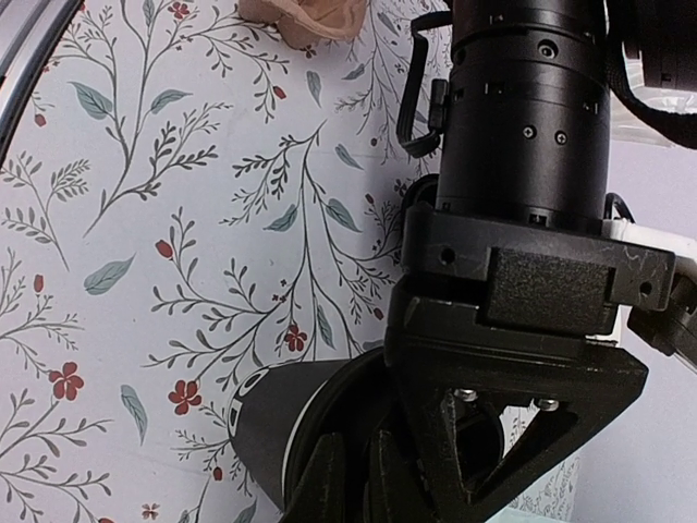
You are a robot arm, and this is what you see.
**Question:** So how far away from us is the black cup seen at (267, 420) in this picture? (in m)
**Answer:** roughly 0.147m

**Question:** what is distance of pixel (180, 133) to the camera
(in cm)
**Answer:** roughly 18.4cm

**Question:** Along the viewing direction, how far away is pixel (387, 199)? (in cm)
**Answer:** roughly 26.6cm

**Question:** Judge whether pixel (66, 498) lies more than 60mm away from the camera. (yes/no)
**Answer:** yes

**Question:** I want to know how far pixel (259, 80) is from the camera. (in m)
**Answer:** roughly 0.218m

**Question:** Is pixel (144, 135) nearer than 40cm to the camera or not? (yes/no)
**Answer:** yes

